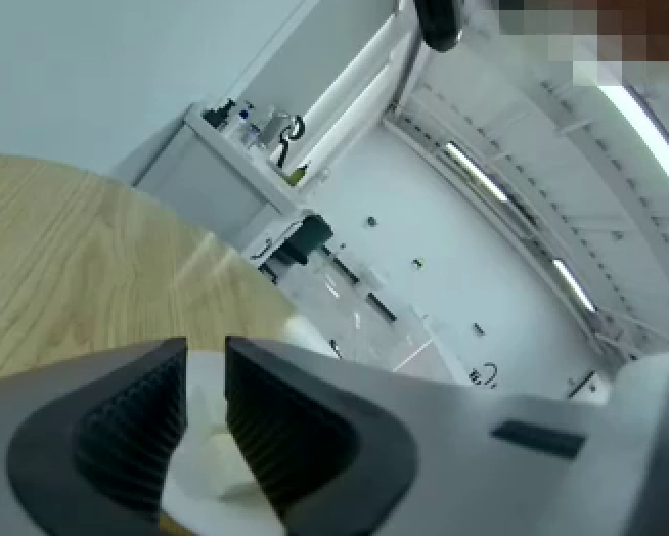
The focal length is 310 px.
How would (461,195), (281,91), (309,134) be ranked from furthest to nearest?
(461,195)
(309,134)
(281,91)

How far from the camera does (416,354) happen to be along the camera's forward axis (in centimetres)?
340.0

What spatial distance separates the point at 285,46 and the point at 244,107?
53.7cm

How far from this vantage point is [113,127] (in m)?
0.581

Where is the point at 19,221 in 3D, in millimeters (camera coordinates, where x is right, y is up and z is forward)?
(-237, 23, 153)

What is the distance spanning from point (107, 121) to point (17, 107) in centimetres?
25.2

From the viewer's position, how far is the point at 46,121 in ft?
1.273

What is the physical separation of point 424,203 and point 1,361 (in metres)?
4.810

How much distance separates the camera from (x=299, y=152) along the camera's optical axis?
7.833 ft

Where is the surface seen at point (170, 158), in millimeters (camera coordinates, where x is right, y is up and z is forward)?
(-509, 345, 842)

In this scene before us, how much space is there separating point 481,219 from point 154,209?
4.979 meters

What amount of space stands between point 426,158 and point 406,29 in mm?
2316

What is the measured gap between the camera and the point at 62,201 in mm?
209

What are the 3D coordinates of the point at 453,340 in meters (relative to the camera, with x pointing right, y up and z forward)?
(1.853, -1.136, 5.158)

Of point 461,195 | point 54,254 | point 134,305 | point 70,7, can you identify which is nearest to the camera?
point 54,254

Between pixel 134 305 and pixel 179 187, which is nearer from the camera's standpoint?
pixel 134 305

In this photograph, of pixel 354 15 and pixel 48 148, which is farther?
pixel 354 15

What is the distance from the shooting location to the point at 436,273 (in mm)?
4868

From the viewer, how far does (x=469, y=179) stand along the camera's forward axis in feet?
14.629

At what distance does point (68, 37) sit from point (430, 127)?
440.2cm

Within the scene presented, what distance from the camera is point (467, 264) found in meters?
4.856

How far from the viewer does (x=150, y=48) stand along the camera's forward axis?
1.591 feet

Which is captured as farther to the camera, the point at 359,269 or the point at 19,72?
the point at 359,269
